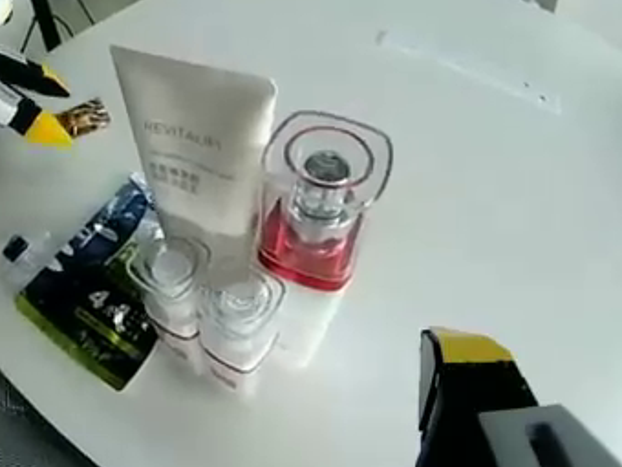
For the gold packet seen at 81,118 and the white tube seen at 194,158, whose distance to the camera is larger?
gold packet
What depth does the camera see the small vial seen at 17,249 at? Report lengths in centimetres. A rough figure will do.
25
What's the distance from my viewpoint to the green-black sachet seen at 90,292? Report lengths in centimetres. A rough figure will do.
24
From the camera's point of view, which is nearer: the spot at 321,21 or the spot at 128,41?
spot at 128,41
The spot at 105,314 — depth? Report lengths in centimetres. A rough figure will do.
23
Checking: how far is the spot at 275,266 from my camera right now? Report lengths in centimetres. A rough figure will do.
14
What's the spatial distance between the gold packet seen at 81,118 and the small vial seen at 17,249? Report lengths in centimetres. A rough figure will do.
17
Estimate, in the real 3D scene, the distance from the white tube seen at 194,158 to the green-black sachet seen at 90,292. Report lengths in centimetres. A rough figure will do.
18
